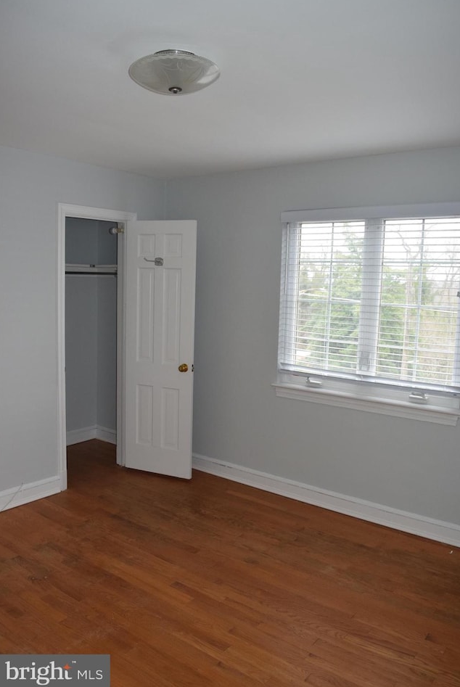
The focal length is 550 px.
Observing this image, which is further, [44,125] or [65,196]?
[65,196]

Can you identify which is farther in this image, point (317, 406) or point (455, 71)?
point (317, 406)

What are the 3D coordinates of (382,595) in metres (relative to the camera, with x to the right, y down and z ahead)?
(0.84, 1.39, 3.03)

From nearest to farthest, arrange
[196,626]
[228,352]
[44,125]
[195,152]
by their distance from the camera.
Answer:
1. [196,626]
2. [44,125]
3. [195,152]
4. [228,352]

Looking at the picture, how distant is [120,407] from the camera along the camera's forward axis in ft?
16.4

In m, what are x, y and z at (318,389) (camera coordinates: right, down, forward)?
(0.67, 0.35, 4.16)

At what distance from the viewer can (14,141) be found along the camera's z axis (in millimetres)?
3658

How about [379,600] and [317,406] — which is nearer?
[379,600]

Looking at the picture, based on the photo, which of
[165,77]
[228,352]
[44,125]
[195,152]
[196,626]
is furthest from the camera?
[228,352]

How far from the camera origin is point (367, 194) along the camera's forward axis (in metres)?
3.84

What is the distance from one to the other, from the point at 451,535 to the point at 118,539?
86.0 inches

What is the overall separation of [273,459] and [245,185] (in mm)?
2237

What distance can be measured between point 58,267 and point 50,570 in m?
2.16

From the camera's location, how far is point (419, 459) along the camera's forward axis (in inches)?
147

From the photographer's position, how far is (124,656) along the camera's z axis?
8.08 feet

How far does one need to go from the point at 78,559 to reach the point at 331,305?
7.95 feet

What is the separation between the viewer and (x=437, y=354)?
3.65 m

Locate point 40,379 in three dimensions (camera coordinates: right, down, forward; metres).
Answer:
(-1.43, 0.27, 4.15)

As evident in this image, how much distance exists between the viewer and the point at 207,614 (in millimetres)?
2799

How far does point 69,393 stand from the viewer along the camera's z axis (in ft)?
17.9

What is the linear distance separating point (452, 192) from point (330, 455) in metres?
2.02

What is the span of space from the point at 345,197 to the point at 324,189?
0.18m

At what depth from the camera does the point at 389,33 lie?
1.92 metres
